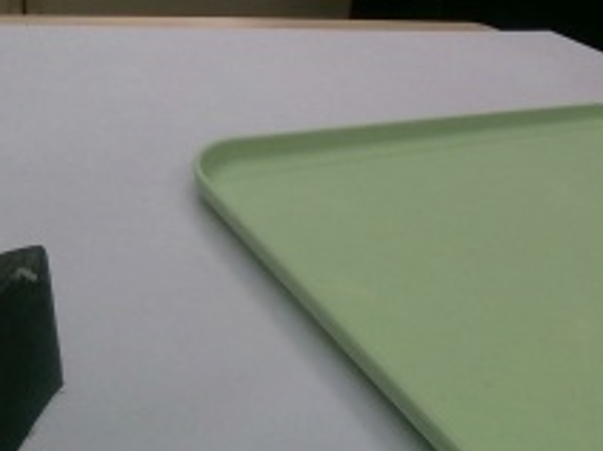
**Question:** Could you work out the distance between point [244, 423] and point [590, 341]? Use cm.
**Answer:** 14.0 centimeters

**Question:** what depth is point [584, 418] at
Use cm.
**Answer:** 20.2 centimeters

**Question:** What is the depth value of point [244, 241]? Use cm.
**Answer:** 25.2 centimeters

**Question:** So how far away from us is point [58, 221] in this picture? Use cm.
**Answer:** 24.1 centimeters

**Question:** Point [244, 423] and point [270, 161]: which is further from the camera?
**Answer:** Point [270, 161]

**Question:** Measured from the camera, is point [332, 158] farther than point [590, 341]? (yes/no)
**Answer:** Yes

